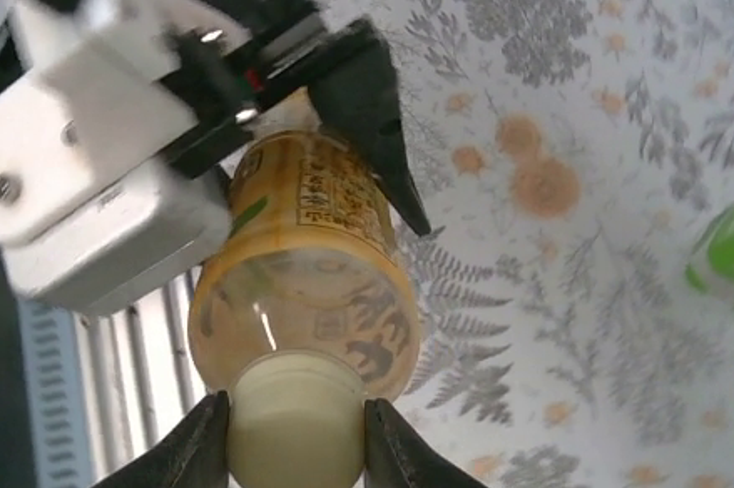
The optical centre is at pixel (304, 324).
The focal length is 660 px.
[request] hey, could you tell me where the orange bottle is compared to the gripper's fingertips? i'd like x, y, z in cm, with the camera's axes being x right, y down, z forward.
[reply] (0.2, -2.9, 1.4)
